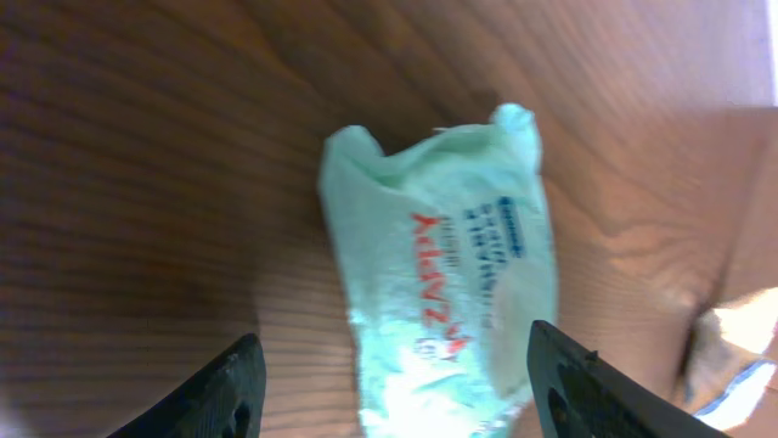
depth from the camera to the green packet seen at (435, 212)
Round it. 11 cm
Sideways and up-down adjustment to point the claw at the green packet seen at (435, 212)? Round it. 1 cm right, 3 cm up
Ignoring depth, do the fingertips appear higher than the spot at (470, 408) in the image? yes
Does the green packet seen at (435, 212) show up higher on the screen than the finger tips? yes
